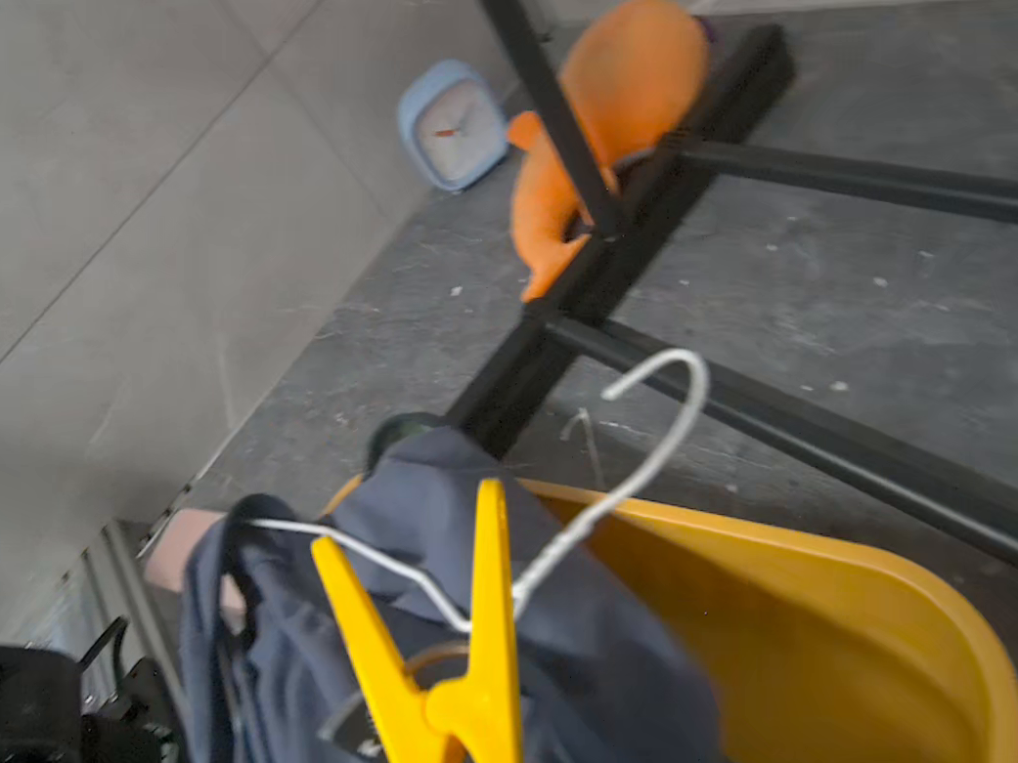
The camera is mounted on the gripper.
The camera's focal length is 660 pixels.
- Would a camera move just long enough to touch the yellow clothespin at pixel (459, 718) be too short to touch the blue clock at pixel (453, 124)?
A) yes
B) no
- A
- If a tool sweeps the blue clock at pixel (453, 124) rightward in the camera image, does the blue clock at pixel (453, 124) get closer to the orange toy at pixel (635, 67)?
A) yes
B) no
- A
- From the camera's view, which of the two is not the rightmost: the orange toy at pixel (635, 67) or the yellow clothespin at pixel (459, 718)?
A) the yellow clothespin
B) the orange toy
- A
- To bring the camera into contact with one of the yellow clothespin at pixel (459, 718) or the orange toy at pixel (635, 67), which needs less travel?
A) the orange toy
B) the yellow clothespin
- B
